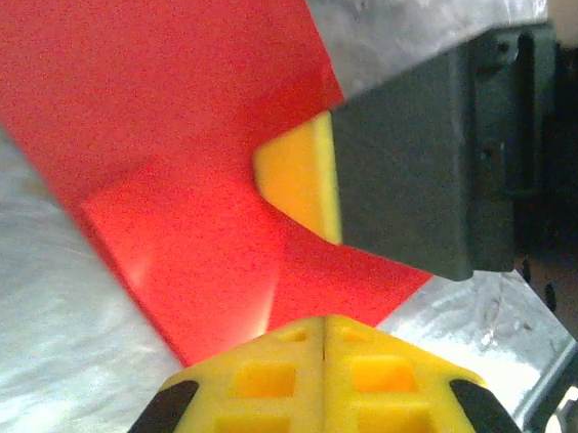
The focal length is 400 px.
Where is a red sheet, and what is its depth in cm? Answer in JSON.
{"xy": [145, 61], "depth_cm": 11.3}
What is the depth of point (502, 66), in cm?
9.5
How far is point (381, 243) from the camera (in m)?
0.105
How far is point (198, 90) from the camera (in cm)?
12.2
